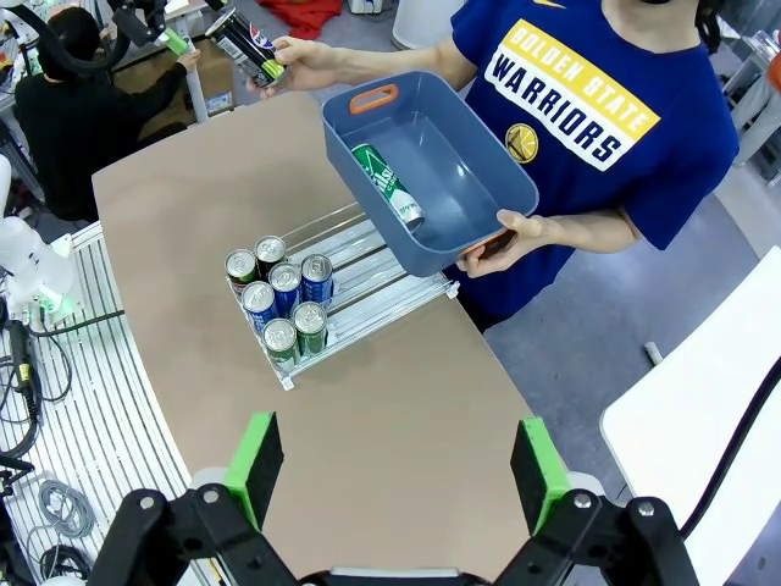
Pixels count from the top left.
Operator: How wide is the green can at column 310, row 318, so I know how far to open the claw in cm? Leave out the unit.
Robot: 4.6
Operator: How far does the camera sit from the green can at column 310, row 318 in cm? Leave out the unit.
Robot: 65.7
